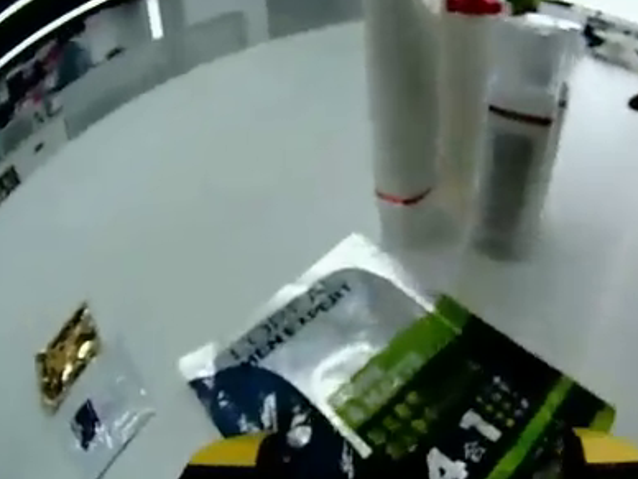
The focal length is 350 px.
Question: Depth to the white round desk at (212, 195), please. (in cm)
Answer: 27.2

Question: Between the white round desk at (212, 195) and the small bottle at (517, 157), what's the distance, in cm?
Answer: 22.1

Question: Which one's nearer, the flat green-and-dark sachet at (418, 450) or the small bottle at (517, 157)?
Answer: flat green-and-dark sachet

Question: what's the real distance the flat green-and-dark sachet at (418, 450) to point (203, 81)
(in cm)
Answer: 78.1

